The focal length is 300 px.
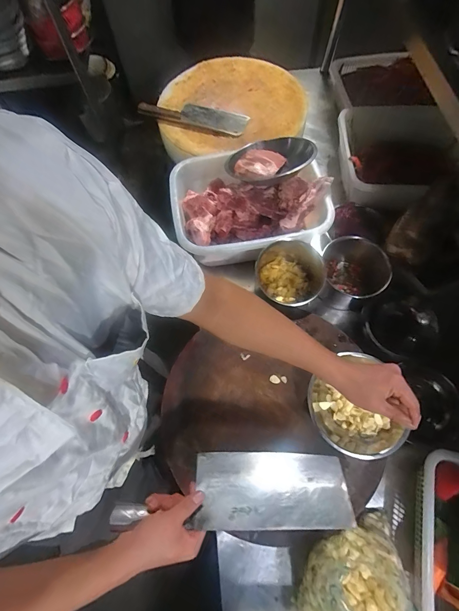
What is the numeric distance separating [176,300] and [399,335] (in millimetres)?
550

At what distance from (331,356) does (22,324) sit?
41.2 cm

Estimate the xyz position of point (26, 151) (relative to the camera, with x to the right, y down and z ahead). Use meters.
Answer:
(-0.139, -0.106, 0.209)

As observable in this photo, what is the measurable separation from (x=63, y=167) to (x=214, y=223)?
54.7cm

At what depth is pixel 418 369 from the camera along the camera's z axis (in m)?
0.648

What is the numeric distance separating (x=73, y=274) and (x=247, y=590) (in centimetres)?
65.9

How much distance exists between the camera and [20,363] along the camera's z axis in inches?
7.98

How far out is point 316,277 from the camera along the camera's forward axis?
74.1 centimetres

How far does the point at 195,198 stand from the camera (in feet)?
2.508

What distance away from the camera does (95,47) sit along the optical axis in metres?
1.912

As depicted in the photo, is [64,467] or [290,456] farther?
[290,456]

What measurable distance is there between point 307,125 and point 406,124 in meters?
0.291

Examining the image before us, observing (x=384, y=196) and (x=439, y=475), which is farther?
(x=384, y=196)

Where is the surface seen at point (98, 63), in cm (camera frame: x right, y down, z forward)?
(-77.7, -143.8, 180.3)

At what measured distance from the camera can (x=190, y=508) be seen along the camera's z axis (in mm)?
414

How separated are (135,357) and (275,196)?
0.564 metres

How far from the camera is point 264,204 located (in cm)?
73.2

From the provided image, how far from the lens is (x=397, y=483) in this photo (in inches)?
25.70

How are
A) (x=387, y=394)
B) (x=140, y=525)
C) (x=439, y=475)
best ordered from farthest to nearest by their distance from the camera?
(x=439, y=475), (x=387, y=394), (x=140, y=525)

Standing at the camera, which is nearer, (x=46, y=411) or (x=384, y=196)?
(x=46, y=411)

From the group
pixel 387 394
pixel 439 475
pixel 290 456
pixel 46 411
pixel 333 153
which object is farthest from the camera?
pixel 333 153

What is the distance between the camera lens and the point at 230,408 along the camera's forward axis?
0.596m

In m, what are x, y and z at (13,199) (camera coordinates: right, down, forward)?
(-0.142, -0.070, 0.200)
